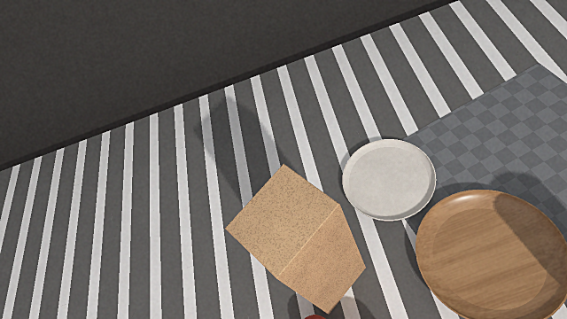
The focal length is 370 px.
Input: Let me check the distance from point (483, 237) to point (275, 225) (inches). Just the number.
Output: 12.0
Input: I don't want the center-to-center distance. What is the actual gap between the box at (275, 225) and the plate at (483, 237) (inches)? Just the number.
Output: 2.5
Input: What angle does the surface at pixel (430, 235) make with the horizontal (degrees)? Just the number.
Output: 24
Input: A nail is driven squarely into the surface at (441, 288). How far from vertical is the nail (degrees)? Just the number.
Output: 26
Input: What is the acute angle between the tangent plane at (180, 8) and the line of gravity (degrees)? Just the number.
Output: 0
